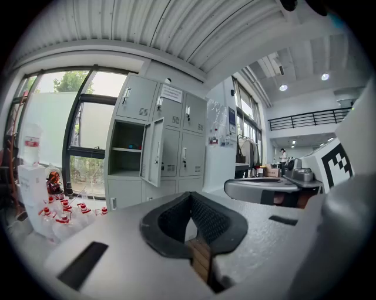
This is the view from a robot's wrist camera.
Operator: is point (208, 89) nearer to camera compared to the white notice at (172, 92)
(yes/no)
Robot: No
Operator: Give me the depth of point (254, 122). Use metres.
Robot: Looks like 3.594 metres.
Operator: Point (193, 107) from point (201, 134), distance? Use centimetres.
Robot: 30.7 centimetres
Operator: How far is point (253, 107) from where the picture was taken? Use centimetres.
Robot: Close to 400.7 centimetres.
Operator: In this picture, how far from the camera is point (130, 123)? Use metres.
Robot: Close to 0.624 metres.
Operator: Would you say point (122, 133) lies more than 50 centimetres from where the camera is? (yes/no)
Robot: Yes
